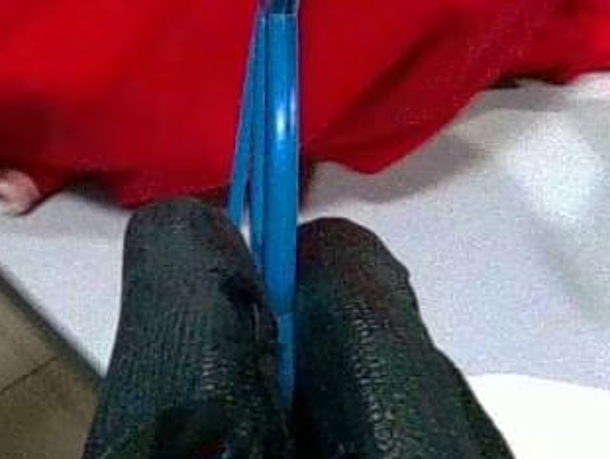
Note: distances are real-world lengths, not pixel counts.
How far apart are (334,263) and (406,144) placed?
0.248m

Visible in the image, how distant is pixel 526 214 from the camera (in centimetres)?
32.1

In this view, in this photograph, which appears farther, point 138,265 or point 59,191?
point 59,191

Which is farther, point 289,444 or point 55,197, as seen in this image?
point 55,197

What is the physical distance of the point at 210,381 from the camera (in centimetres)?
6.2

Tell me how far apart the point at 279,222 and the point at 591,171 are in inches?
11.80

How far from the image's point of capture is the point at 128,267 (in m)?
0.079

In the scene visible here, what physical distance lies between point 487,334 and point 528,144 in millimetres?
120

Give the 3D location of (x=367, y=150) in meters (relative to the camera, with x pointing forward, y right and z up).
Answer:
(0.319, 0.024, 0.032)

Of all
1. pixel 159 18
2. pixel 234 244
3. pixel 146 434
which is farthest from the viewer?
pixel 159 18

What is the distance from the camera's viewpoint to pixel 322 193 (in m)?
0.308

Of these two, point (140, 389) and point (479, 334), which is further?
point (479, 334)

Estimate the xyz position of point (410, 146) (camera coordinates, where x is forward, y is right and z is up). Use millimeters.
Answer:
(325, 42, 34)

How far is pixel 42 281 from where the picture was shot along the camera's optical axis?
0.253m

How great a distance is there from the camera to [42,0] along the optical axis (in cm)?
24.5

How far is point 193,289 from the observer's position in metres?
0.071

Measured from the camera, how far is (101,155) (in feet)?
0.880

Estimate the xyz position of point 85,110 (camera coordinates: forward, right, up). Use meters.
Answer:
(0.255, -0.072, 0.039)

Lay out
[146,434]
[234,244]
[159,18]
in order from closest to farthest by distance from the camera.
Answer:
[146,434] → [234,244] → [159,18]

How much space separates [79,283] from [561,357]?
6.21 inches

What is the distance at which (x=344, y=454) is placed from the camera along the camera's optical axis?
6.4 centimetres
